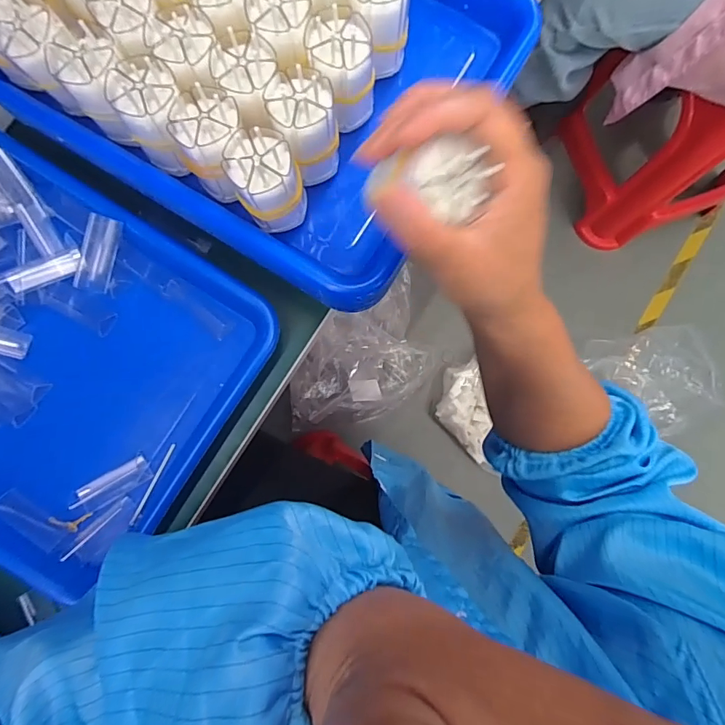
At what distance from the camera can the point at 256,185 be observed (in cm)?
25.0

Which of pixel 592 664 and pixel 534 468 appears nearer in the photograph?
pixel 592 664

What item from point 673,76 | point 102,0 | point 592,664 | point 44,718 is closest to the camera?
point 44,718

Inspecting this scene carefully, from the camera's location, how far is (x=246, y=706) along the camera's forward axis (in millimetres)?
108

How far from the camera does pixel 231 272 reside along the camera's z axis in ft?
1.075

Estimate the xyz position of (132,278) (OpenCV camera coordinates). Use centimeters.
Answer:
(-17.1, -6.3, 33.1)

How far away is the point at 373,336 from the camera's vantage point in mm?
972

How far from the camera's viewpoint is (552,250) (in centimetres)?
107.8

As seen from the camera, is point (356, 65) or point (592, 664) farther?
point (356, 65)

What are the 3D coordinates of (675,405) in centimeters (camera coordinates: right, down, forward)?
(58.6, 8.0, 83.2)

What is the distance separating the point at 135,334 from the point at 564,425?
0.314m

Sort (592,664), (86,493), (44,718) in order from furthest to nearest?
(86,493) > (592,664) > (44,718)

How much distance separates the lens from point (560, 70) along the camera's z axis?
0.709 m

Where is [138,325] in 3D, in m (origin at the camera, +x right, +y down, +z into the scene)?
(-0.169, -0.028, 0.335)

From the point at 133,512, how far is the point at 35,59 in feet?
0.957

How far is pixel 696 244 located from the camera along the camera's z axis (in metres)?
1.082

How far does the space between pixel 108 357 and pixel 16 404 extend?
0.072 meters

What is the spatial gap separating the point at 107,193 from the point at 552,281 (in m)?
0.988

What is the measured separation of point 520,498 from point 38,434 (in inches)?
14.44

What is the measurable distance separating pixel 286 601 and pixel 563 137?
1.129 metres

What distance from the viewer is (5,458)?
0.315 m

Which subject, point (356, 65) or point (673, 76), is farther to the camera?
point (673, 76)

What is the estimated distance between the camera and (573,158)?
0.989 metres
